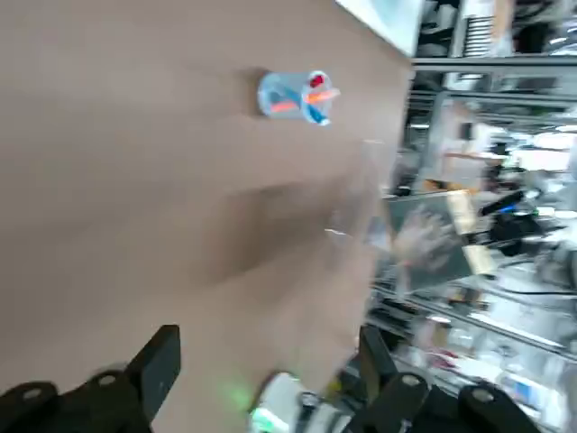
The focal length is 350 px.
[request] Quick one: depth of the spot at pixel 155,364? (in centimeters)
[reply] about 11.7 centimeters
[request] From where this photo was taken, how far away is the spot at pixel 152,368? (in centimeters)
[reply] about 11.5 centimeters
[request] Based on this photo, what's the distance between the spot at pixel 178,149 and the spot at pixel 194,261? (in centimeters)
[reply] about 19.4 centimeters
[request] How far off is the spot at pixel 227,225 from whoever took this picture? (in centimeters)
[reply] about 65.2 centimeters
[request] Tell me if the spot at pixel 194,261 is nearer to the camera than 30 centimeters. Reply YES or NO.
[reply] NO
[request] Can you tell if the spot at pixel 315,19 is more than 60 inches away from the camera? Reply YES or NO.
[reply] NO
